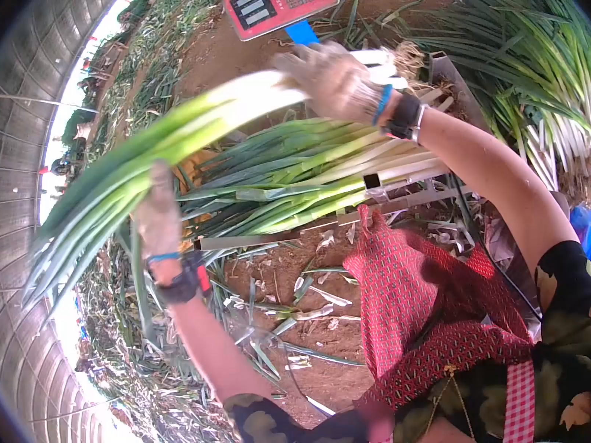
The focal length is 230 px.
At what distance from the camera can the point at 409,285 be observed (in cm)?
37.3

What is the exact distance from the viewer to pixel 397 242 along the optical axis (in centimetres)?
39.1

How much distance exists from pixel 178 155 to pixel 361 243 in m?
0.345

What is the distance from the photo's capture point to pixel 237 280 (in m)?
1.142

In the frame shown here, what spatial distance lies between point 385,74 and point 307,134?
12.94 inches

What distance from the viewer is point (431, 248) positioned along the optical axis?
0.585 m

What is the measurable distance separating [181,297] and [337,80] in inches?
12.86

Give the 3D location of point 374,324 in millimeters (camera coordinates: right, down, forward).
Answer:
(157, 208, 406)

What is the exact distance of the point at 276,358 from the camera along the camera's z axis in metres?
1.017

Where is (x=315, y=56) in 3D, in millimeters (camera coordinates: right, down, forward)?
(22, -197, 219)

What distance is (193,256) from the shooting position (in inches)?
12.55

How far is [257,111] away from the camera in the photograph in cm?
24.6

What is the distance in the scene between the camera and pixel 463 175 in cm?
20.8

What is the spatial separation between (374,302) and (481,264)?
0.390 meters

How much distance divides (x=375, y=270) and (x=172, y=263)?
1.086ft

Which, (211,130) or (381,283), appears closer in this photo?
(211,130)

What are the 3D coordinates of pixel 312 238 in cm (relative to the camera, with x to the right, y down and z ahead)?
(7.0, 7.1, 94.9)

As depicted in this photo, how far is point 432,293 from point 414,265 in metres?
0.072

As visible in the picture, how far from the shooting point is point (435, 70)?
398 millimetres
